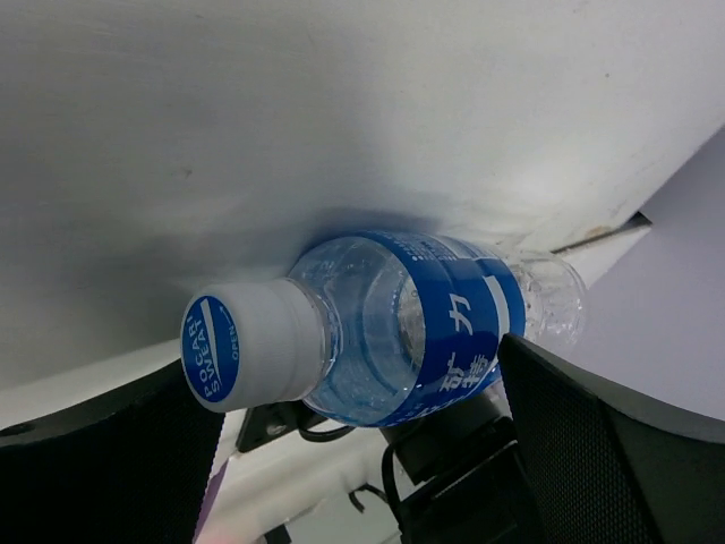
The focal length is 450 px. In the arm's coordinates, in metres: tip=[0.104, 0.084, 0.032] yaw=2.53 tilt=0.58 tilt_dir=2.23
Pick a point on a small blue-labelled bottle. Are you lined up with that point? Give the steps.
Small blue-labelled bottle: at (442, 329)
Going straight down, the gripper lands at: (322, 265)
Gap right in the picture ≈ 0.012 m
Gap up in the picture ≈ 0.026 m, ignoring height (the point only appears below the landing spot because of the viewpoint)
Picture right, in the arm's axes = (cos(yaw), sin(yaw)) = (cos(2.53), sin(2.53)) = (-0.819, 0.574)
Picture up, in the arm's axes = (-sin(yaw), cos(yaw)) = (-0.574, -0.819)
Move = gap right × picture right + gap up × picture up = 0.012 × (-0.819, 0.574) + 0.026 × (-0.574, -0.819) = (-0.025, -0.014) m
New position = tip + move = (0.104, 0.084) + (-0.025, -0.014) = (0.079, 0.070) m
Length of the move = √((-0.025)² + (-0.014)²) = 0.029 m
Lined up (within 0.02 m)? 0.029 ≥ 0.02, so no
